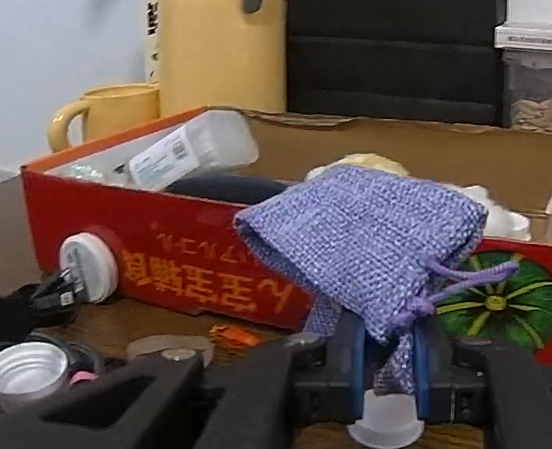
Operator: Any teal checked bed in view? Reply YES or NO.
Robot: NO
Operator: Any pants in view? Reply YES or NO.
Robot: NO
Operator: At which pixel can you see the red cardboard box, and how far away, in m?
Robot: (232, 286), 0.29 meters
Operator: whether the spot at pixel (50, 297) is farther from the viewer than the spot at pixel (498, 373)
Reply YES or NO.
Robot: YES
